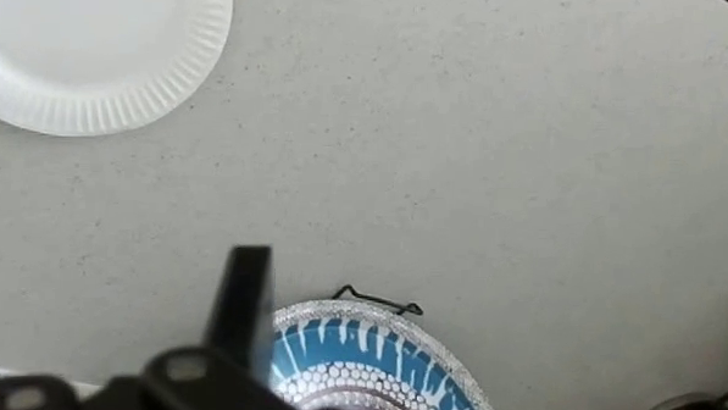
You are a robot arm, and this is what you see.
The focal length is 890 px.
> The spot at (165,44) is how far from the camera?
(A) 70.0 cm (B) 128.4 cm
A
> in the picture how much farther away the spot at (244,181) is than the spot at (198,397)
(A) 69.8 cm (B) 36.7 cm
A
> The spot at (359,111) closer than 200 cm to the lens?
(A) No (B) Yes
B
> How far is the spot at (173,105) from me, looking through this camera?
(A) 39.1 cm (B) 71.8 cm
B
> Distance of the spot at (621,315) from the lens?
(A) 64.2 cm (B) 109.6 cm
B
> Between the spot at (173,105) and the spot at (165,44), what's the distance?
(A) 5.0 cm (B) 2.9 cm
A
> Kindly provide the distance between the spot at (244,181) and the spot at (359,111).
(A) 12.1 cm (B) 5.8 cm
A
